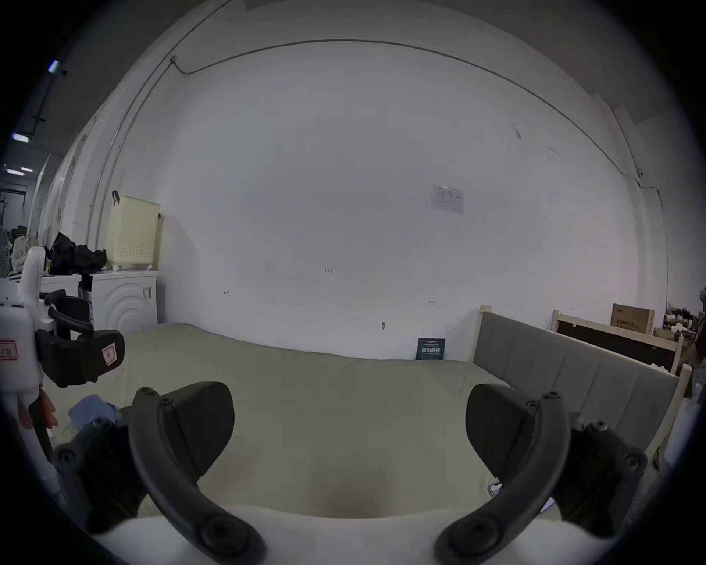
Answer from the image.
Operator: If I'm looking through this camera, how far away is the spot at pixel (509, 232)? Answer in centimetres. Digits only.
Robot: 114.1
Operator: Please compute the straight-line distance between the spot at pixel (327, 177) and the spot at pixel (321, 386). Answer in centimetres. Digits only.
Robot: 108.6
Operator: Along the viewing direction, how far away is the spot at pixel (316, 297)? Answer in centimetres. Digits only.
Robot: 115.1
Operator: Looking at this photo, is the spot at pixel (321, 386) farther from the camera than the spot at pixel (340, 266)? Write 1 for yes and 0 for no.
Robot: 0
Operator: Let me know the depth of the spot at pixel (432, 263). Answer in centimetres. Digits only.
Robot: 114.8
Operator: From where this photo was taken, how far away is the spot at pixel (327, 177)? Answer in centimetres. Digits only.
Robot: 112.0
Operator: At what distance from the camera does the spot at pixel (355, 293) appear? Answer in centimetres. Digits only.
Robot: 115.2
